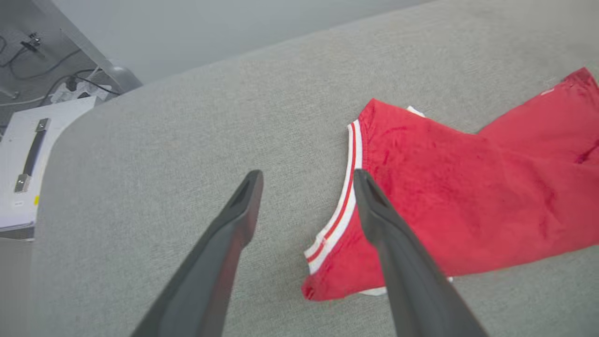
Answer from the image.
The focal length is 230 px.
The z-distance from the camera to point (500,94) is 27.8cm.
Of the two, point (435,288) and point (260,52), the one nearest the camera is point (435,288).
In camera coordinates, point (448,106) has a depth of 27.4cm.
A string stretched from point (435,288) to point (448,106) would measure 28.1cm.
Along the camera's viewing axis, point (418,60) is 30.9cm out.
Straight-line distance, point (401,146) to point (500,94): 16.4cm.
